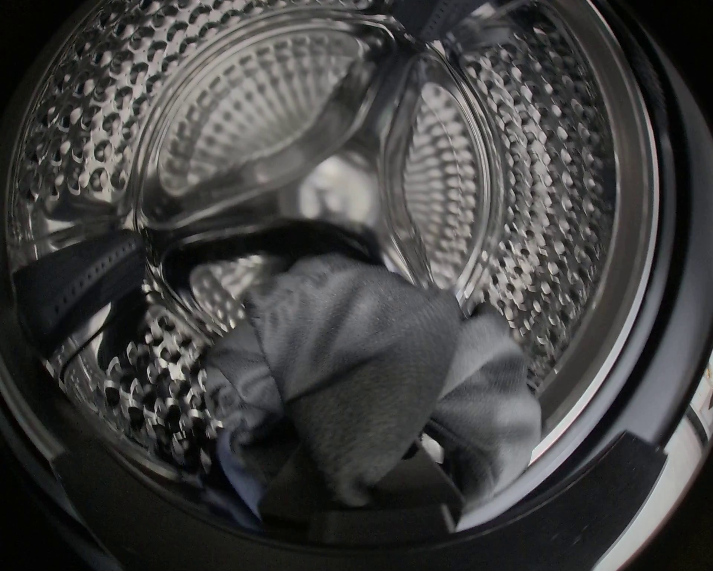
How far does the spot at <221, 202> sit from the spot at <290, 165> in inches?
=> The distance from the spot at <290, 165> to the spot at <221, 202> is 3.3 inches.
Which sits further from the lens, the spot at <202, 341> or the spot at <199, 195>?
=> Between the spot at <199, 195> and the spot at <202, 341>, the object deeper in the scene is the spot at <202, 341>.
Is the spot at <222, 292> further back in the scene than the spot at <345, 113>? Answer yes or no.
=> yes
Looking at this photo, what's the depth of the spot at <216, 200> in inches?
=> The spot at <216, 200> sits 6.5 inches from the camera.
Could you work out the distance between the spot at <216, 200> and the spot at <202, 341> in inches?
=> The spot at <216, 200> and the spot at <202, 341> sit about 6.8 inches from each other.
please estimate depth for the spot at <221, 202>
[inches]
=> The photo places the spot at <221, 202> at a depth of 6.5 inches.
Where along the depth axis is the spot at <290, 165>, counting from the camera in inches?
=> The camera is separated from the spot at <290, 165> by 6.3 inches.
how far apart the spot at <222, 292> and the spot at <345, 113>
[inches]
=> The spot at <222, 292> and the spot at <345, 113> sit about 9.5 inches from each other.
